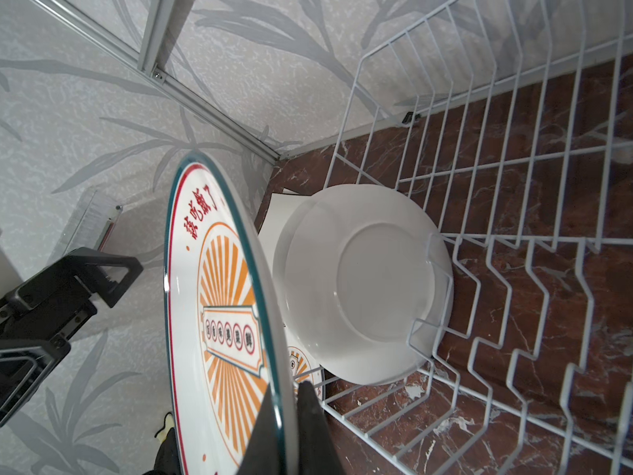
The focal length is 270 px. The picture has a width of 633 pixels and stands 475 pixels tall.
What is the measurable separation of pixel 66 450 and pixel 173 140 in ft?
2.462

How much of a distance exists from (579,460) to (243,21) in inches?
24.95

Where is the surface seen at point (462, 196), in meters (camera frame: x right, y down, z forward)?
(0.181, -0.048, 0.362)

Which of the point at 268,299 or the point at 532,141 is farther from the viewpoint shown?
the point at 532,141

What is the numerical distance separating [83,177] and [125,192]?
0.085 m

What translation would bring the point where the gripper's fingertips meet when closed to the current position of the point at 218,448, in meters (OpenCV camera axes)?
(-0.048, 0.069, 0.062)

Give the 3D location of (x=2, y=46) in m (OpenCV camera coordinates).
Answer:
(-0.616, -0.352, 0.458)

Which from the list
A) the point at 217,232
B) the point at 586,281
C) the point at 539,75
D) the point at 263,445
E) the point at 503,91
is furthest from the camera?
the point at 503,91

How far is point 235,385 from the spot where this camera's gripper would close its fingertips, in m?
0.058

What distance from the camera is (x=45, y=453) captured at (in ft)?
1.761

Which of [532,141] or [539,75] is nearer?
[532,141]

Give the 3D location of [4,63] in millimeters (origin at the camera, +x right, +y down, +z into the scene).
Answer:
(-617, -324, 461)

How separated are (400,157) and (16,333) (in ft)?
1.679

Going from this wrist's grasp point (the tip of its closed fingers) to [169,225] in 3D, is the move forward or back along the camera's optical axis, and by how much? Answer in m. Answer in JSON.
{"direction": "forward", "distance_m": 0.100}

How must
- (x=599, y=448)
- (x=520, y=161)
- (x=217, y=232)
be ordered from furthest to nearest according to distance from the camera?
(x=520, y=161)
(x=599, y=448)
(x=217, y=232)

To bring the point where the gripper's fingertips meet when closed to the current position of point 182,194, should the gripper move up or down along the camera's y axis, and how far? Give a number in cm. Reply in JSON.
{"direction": "up", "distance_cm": 7.6}

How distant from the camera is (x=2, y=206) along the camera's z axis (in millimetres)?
470

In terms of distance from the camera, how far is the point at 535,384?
257 millimetres

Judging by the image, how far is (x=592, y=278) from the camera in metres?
0.259

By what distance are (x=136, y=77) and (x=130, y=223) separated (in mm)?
333

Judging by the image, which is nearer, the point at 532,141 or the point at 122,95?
the point at 532,141

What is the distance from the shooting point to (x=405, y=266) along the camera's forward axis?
0.288 m

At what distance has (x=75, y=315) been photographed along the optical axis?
0.792 feet

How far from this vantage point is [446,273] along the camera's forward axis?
12.00 inches

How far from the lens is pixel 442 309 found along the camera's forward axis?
0.300 metres

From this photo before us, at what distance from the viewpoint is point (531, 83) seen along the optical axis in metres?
0.358

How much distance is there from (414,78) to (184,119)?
56.4 cm
